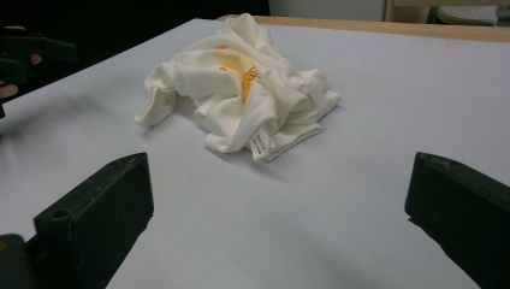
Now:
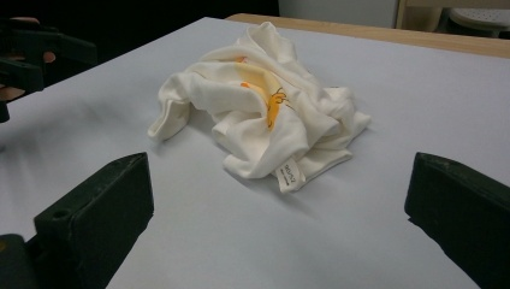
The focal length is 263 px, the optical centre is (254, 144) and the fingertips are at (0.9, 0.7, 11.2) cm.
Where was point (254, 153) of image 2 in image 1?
[231, 128]
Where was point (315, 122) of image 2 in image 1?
[285, 96]
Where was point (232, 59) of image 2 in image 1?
[212, 47]
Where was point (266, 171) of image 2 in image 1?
[241, 143]
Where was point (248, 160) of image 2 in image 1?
[225, 136]
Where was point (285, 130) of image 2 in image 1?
[256, 103]
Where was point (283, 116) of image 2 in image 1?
[254, 90]
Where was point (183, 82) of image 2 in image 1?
[167, 70]
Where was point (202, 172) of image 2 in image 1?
[185, 151]
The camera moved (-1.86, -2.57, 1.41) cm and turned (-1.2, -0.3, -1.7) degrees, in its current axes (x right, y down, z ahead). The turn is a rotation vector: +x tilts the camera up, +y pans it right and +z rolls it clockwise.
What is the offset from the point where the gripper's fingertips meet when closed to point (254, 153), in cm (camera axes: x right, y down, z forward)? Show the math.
Same point in image 1: (231, 128)
Lens distortion: small
Corrected for the turn = (231, 128) rotated by (1.2, 0.3, 1.7) degrees = (233, 122)
Disparity in y = 122 - 153 = -31 px
Pixels from centre = 122 - 144 = -22 px
Depth = (focal length * move down - pixels from centre * move ahead) / disparity = (263 * (-2.57) - (-22) * 1.41) / (-31) = (-675.91 - (-31.02)) / (-31) = -644.89 / (-31) = 20.8 cm
Right of the camera = (x - centre x) * depth / focal length = (254 - 254) * 20.8 / 263 = 0.0 cm
Down from the camera = (y - centre y) * depth / focal length = (153 - 144) * 20.8 / 263 = 0.7 cm
From the fingertips = (right, down, depth) - fingertips = (0.0, 0.7, 20.8) - (0.9, 0.7, 11.2) = (-0.9, 0.0, 9.6) cm
Would closing now pinch that exact spot? no
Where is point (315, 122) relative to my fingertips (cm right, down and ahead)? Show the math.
Same point in image 1: (285, 96)
Lens distortion: small
Corrected for the turn = (285, 96) rotated by (1.2, 0.3, 1.7) degrees = (288, 91)
Disparity in y = 91 - 122 = -31 px
Pixels from centre = 91 - 144 = -53 px
Depth = (focal length * move down - pixels from centre * move ahead) / disparity = (263 * (-2.57) - (-53) * 1.41) / (-31) = (-675.91 - (-74.73)) / (-31) = -601.18 / (-31) = 19.4 cm
Right of the camera = (x - centre x) * depth / focal length = (315 - 254) * 19.4 / 263 = 4.5 cm
Down from the camera = (y - centre y) * depth / focal length = (122 - 144) * 19.4 / 263 = -1.6 cm
From the fingertips = (right, down, depth) - fingertips = (4.5, -1.6, 19.4) - (0.9, 0.7, 11.2) = (3.6, -2.3, 8.2) cm
Would closing now pinch that exact spot? no
